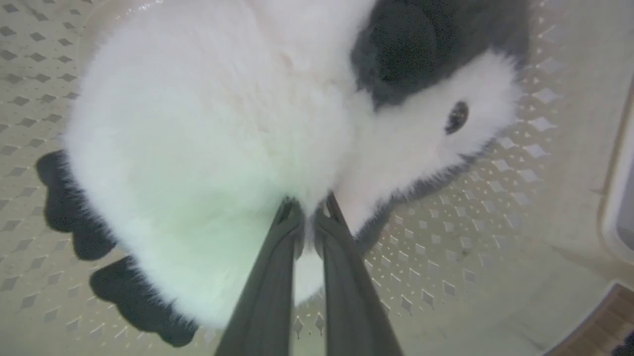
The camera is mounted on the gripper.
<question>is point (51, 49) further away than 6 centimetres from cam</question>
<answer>Yep.</answer>
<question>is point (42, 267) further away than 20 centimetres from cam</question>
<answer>Nope.</answer>
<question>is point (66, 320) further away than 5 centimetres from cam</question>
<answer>Yep.</answer>
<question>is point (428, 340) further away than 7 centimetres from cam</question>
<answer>Yep.</answer>
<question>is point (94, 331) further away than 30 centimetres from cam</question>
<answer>Nope.</answer>
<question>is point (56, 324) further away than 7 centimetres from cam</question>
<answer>Yep.</answer>
